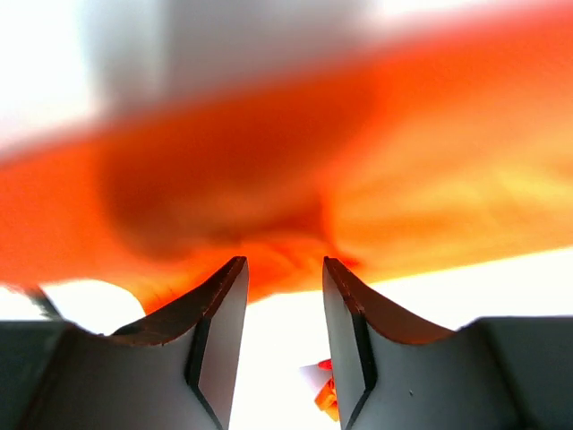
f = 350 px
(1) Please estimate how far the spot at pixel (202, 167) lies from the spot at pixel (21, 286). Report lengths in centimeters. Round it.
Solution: Somewhere around 12 cm.
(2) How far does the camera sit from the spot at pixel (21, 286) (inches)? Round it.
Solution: It's 7 in away.
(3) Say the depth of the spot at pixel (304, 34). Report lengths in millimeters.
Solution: Roughly 88 mm from the viewpoint.
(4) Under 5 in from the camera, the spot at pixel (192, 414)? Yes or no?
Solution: yes
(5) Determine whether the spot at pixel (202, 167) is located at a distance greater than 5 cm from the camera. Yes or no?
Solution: yes
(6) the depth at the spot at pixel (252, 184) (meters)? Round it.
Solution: Depth: 0.13 m.
